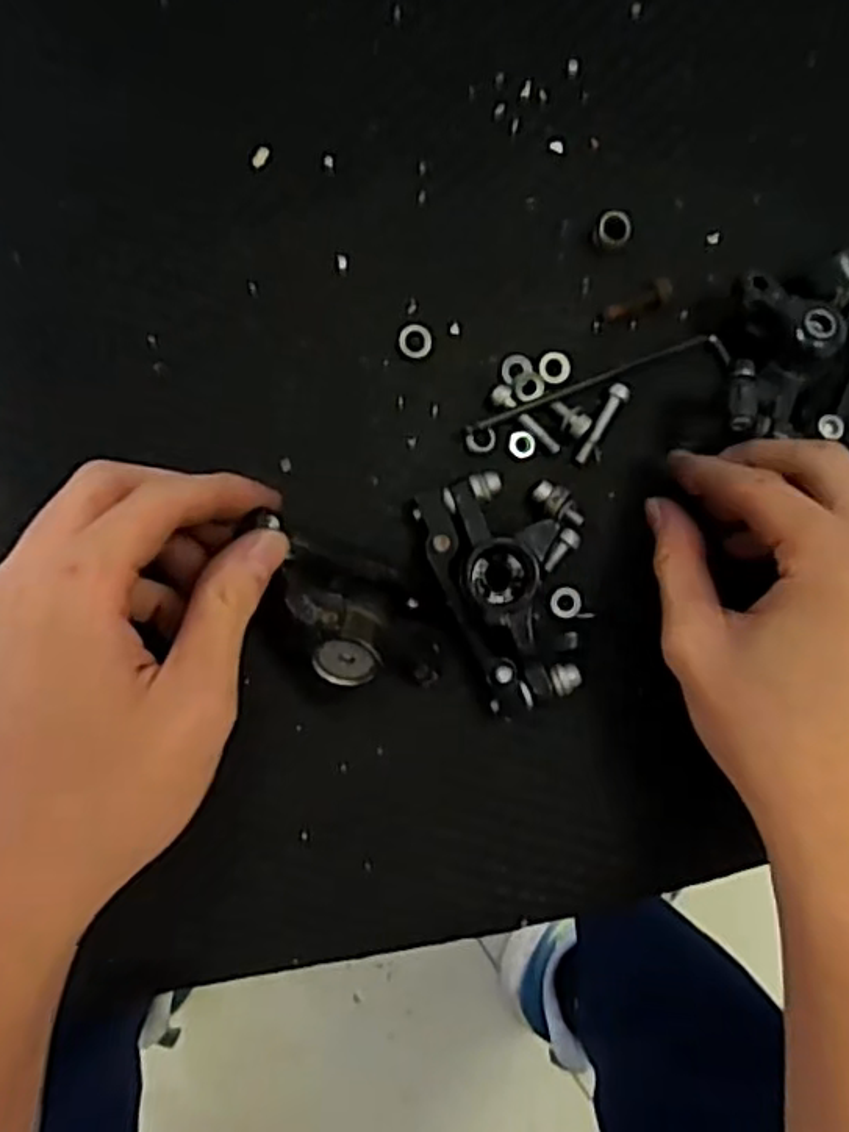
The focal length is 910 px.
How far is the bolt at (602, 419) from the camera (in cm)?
34.8
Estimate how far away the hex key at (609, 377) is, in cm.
34.7
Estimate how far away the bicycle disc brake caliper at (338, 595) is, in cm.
31.5
